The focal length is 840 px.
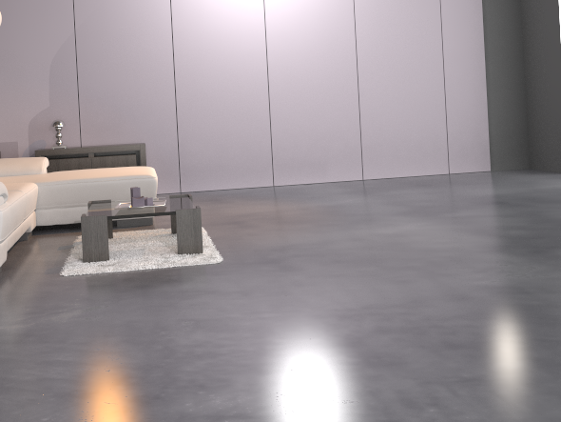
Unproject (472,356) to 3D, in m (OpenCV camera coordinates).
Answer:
(0.64, 0.48, 2.88)

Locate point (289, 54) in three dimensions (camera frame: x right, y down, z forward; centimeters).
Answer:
(10, -168, 900)

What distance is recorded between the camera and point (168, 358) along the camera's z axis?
10.0 feet

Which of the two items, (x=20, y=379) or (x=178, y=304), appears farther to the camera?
(x=178, y=304)

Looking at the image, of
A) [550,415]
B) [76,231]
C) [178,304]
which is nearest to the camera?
[550,415]

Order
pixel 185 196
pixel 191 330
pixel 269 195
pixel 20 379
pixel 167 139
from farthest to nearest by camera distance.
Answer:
1. pixel 167 139
2. pixel 269 195
3. pixel 185 196
4. pixel 191 330
5. pixel 20 379

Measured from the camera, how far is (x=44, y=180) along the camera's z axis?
6397mm

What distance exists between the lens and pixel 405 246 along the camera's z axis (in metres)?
5.04

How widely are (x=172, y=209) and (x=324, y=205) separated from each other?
229 cm

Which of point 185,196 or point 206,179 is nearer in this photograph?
point 185,196

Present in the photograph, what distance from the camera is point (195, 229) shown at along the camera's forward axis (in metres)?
5.08

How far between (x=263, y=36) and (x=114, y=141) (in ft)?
6.35

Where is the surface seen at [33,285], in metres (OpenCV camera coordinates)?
(-1.29, 0.38, 4.49)

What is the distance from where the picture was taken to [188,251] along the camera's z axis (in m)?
5.09

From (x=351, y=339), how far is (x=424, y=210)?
3565 millimetres

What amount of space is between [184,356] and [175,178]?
5.99 metres

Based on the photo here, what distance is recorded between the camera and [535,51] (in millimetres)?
9180

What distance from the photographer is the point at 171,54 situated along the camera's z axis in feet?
28.8

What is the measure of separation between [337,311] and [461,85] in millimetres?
6315

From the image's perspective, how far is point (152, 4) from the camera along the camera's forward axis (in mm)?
8689

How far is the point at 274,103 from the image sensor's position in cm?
903

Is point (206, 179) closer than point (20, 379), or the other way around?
point (20, 379)

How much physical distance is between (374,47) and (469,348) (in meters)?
6.59
